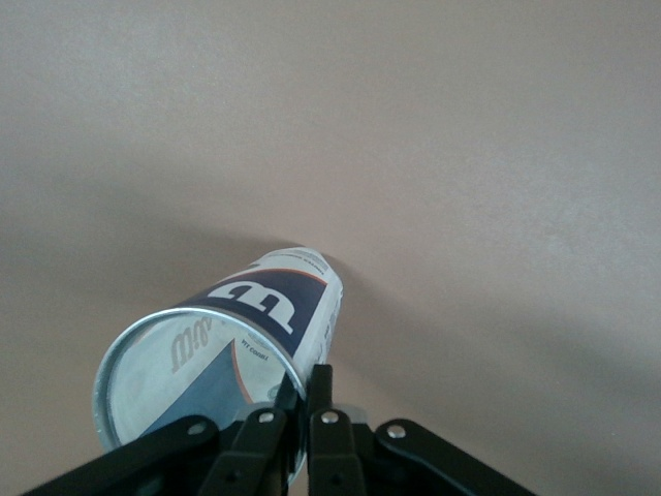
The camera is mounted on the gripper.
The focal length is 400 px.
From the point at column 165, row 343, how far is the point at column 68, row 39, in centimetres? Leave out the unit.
29.4
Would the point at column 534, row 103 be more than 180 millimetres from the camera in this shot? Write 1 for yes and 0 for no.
1
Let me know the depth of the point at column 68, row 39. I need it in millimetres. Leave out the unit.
320
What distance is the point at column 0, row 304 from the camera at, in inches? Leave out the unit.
14.0
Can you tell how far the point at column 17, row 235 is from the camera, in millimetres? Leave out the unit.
345
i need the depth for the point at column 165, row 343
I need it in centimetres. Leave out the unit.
17.2
